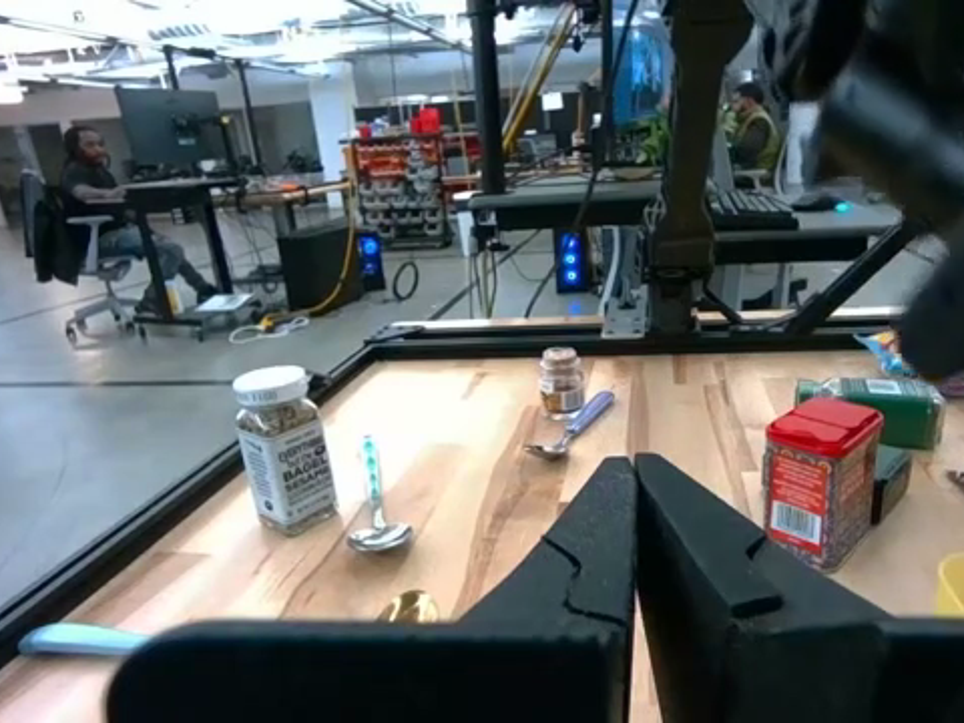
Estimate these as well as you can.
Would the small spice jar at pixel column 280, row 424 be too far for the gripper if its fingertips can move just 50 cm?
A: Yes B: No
B
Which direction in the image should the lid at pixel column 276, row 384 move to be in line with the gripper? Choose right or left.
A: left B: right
B
